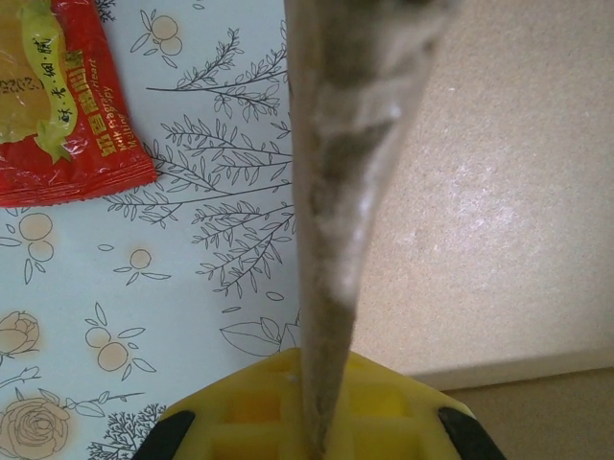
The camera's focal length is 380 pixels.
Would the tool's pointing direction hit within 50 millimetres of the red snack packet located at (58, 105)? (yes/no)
no
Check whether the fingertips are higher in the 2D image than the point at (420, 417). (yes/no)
yes
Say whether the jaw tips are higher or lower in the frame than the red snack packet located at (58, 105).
lower
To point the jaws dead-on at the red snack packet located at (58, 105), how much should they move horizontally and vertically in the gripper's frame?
96 millimetres left, then 54 millimetres up
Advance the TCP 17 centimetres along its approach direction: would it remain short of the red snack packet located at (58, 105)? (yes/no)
no
